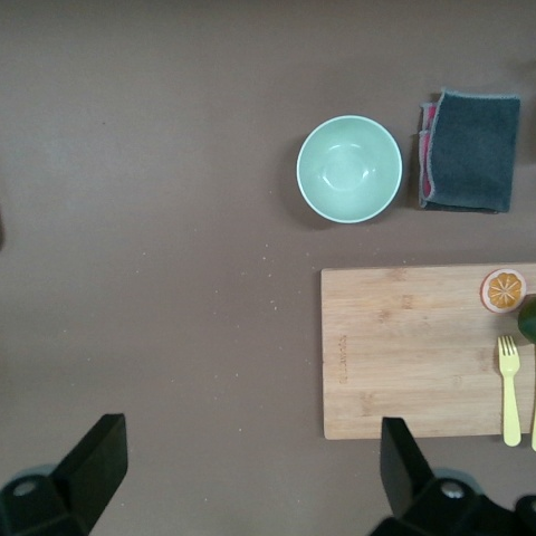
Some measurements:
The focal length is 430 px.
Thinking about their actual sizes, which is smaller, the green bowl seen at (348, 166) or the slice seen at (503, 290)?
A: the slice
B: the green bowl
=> A
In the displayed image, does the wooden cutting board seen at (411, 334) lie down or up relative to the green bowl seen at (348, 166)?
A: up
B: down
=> B
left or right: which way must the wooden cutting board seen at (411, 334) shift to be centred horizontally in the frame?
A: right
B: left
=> B
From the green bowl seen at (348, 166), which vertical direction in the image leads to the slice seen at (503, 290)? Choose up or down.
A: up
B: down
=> B
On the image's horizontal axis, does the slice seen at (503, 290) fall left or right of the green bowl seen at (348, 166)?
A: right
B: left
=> A
